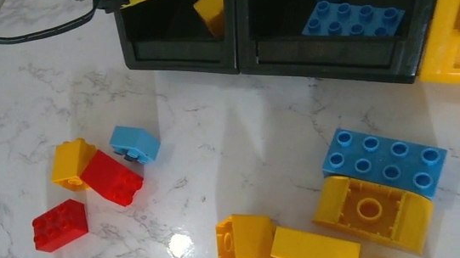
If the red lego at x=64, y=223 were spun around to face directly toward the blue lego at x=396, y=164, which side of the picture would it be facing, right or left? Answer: Right
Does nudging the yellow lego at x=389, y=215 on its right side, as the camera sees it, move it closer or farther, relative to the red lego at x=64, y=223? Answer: Closer
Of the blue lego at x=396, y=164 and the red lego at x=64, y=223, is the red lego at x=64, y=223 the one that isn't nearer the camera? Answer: Yes
